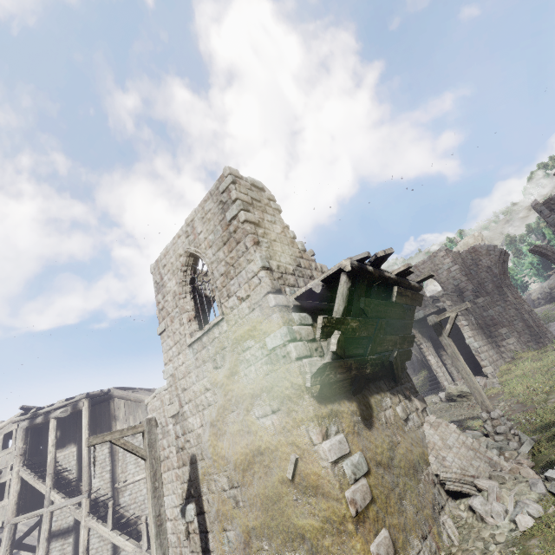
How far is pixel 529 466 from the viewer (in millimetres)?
7547

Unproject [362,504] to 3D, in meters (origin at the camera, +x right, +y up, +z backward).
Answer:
(1.61, -4.29, -5.25)

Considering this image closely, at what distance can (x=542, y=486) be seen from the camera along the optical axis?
6.29 meters

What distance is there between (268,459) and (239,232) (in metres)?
5.86

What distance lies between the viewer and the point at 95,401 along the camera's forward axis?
19891 mm

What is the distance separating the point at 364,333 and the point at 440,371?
18.2m

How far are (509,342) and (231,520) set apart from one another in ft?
80.8

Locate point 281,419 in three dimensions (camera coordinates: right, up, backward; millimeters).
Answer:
(88, -3193, -6250)

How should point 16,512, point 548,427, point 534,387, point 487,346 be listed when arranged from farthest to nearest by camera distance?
point 487,346 → point 16,512 → point 534,387 → point 548,427

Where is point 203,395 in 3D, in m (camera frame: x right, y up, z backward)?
(-2.24, -3.58, -8.39)

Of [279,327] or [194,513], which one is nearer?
[279,327]

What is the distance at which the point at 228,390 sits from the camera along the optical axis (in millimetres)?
7613

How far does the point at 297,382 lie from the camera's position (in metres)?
6.06

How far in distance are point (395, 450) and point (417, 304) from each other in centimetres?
480

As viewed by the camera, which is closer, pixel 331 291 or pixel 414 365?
pixel 331 291

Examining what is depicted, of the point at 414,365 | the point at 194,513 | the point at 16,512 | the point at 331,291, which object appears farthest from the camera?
the point at 414,365

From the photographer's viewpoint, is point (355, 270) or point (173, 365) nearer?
point (355, 270)

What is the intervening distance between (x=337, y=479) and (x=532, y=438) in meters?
7.89

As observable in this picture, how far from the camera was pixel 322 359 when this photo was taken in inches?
274

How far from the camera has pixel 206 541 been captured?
743 cm

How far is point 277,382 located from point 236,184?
20.0 feet

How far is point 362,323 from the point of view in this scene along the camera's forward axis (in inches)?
276

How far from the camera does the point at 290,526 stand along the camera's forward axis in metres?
5.71
